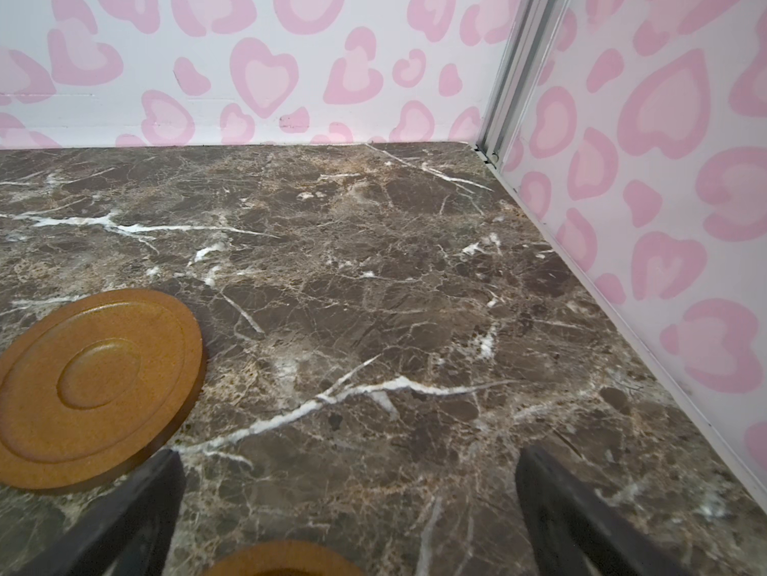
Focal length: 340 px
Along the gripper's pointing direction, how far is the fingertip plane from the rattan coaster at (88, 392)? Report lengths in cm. 8 cm.
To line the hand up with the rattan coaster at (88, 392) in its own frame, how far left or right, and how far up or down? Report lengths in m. Left: 0.14 m, down: 0.05 m.
